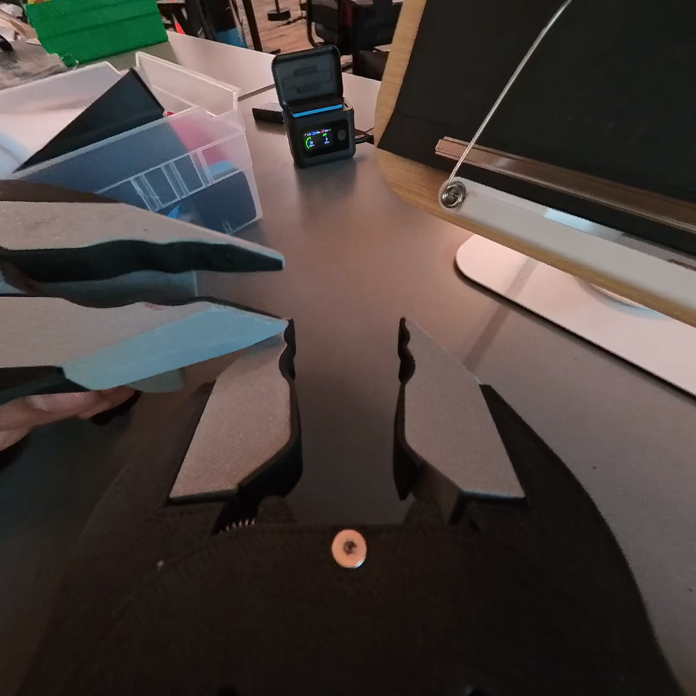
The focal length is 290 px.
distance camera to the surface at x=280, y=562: 4.8 cm.
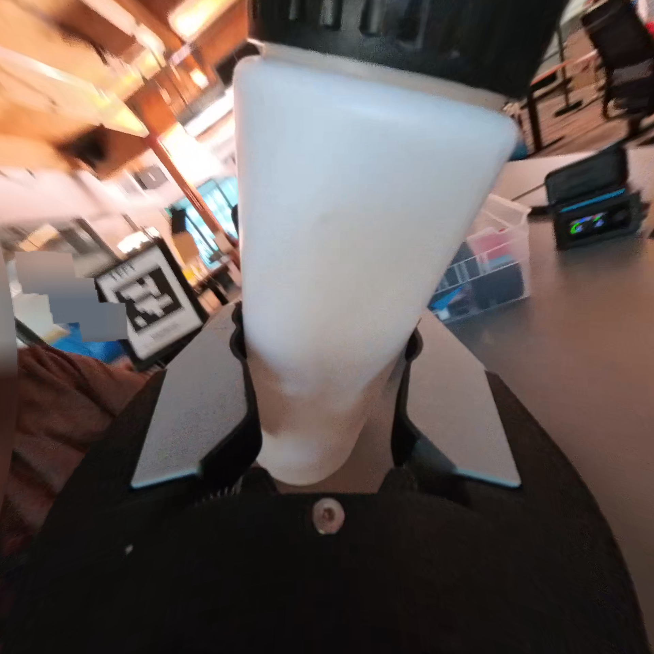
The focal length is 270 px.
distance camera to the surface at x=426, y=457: 6.6 cm.
